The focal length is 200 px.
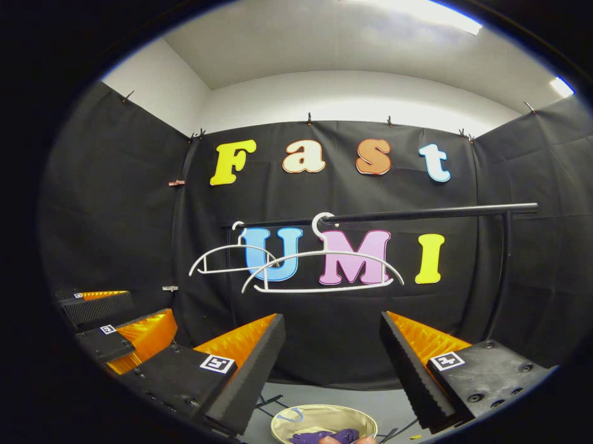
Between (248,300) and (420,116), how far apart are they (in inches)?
72.48

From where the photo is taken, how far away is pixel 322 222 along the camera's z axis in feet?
1.401

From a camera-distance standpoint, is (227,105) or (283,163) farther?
(227,105)

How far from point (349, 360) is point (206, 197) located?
1.318 metres

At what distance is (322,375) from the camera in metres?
0.829

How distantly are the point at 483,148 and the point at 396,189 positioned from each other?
0.854 m

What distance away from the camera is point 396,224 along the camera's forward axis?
883mm

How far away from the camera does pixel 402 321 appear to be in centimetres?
11.0

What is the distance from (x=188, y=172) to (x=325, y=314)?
122.1cm

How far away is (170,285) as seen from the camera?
0.958 meters

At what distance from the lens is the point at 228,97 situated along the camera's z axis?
139.7cm

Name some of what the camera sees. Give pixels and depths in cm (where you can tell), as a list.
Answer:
- black rail (415, 214): 29.4 cm
- cream round hamper (298, 417)
- upright post (503, 277)

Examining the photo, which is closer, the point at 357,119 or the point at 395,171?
the point at 395,171

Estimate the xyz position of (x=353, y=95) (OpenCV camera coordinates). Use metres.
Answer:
(0.403, -1.185, 1.263)

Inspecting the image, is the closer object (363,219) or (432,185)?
(363,219)

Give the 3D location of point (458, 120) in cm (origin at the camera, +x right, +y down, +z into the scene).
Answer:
(131.1, -102.6, 103.9)

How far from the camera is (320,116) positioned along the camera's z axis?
45.41 inches

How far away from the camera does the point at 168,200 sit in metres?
1.001
